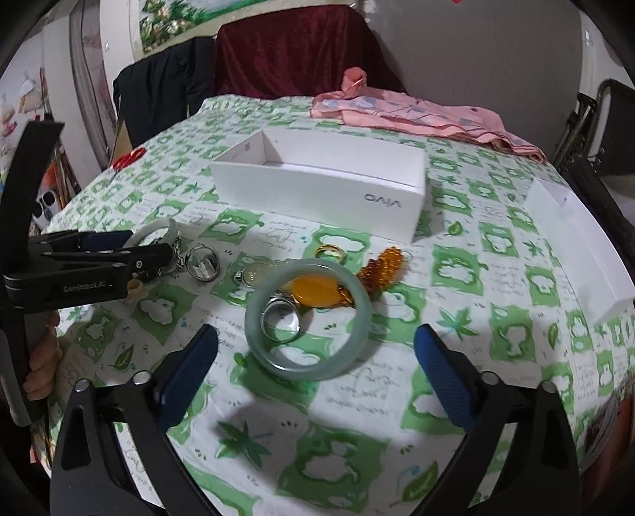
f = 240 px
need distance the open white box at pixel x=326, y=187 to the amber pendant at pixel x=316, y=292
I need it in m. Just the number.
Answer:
0.078
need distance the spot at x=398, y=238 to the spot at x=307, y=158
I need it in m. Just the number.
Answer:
0.146
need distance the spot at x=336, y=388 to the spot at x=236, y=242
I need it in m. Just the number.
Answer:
0.132
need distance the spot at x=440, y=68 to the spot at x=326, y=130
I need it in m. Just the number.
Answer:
0.545
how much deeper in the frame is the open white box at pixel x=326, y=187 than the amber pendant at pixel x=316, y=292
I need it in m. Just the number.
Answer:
0.029
